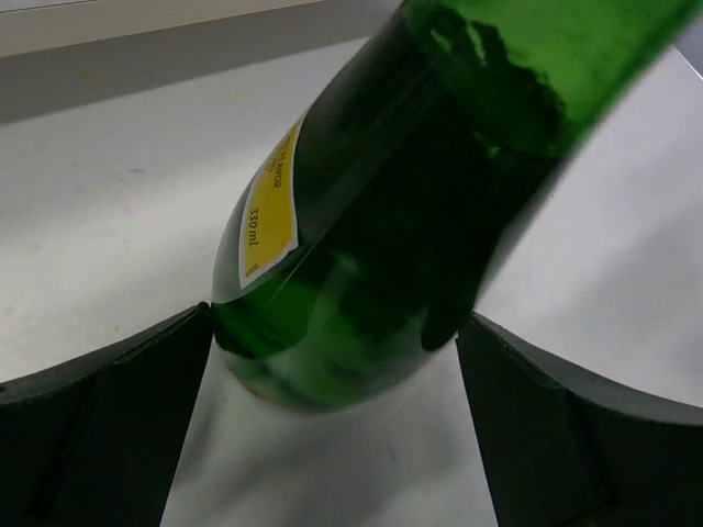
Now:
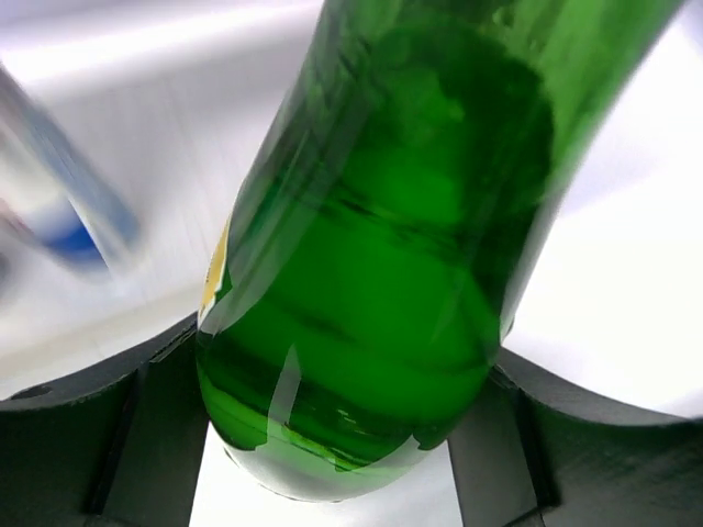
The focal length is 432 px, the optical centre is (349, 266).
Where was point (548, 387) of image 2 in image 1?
on the gripper
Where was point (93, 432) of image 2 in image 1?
on the gripper
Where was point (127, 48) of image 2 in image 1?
out of view
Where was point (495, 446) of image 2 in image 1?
on the gripper
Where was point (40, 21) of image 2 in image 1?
out of view
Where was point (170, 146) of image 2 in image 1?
out of view
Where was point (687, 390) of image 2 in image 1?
[633, 236]
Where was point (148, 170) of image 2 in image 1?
out of view
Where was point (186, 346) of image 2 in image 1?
on the gripper
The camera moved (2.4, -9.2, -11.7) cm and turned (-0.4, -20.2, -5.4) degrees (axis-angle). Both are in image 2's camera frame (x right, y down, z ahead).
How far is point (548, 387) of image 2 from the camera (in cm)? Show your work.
In image 1: it moves with the camera, so can't triangulate
Depth by eye ≈ 8.2 cm
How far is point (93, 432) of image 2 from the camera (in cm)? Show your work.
In image 1: it moves with the camera, so can't triangulate
Depth by eye ≈ 7.0 cm
